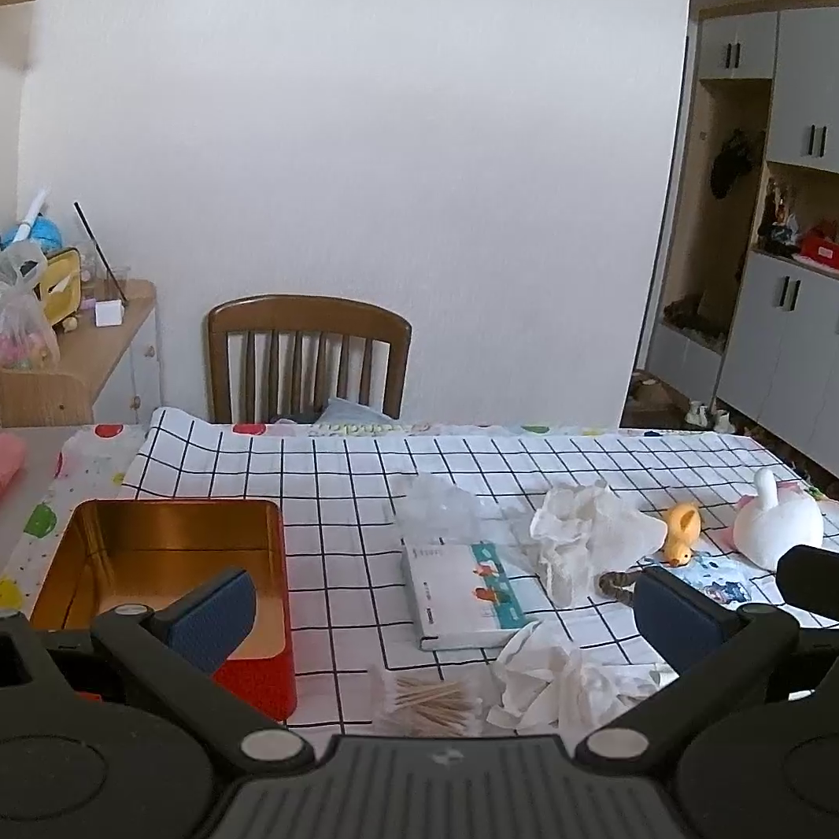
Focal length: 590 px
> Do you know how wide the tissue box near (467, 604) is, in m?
roughly 0.086 meters
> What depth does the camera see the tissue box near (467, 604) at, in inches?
18.2 inches, roughly.
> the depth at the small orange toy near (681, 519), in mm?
It's about 611 millimeters away.
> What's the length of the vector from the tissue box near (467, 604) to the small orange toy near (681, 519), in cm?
Close to 28.7 centimeters.
